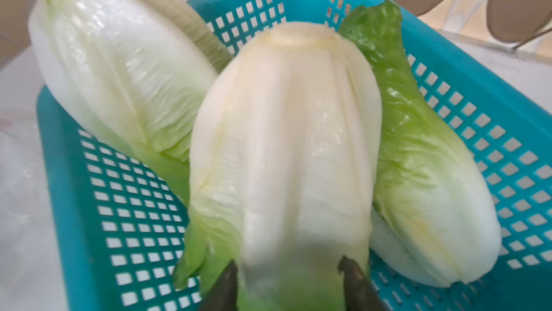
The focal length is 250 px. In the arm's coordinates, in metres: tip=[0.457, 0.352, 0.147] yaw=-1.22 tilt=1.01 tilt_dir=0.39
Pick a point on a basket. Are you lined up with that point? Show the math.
Basket: pixel (550, 171)
Spot straight below the gripper: (287, 278)
Gap right in the picture ≈ 0.160 m
Gap up in the picture ≈ 0.058 m
Picture right, in the arm's axes = (cos(yaw), sin(yaw)) = (cos(-1.22), sin(-1.22)) = (0.344, -0.939)
Picture up, in the arm's axes = (-sin(yaw), cos(yaw)) = (0.939, 0.344)
Move = gap right * picture right + gap up * picture up = 0.160 * (0.344, -0.939) + 0.058 * (0.939, 0.344) = (0.110, -0.130) m
Goal = tip + move = (0.457, 0.352) + (0.110, -0.130) = (0.567, 0.222) m
Length of the move = sqrt(0.110^2 + (-0.130)^2) = 0.170 m
Lined up (within 0.02 m)? 0.170 >= 0.02, so no
